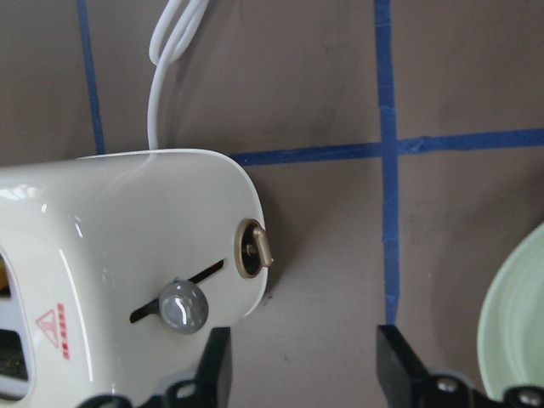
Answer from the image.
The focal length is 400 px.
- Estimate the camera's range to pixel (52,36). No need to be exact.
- The camera is 0.35 m from pixel (52,36).
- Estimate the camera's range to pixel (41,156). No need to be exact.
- The camera is 0.38 m from pixel (41,156).
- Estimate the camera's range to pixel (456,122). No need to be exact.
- The camera is 0.24 m from pixel (456,122).
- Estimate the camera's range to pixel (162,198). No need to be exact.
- The camera is 0.20 m from pixel (162,198).
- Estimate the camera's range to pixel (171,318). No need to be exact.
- The camera is 0.17 m from pixel (171,318).
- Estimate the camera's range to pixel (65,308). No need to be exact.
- The camera is 0.16 m from pixel (65,308).
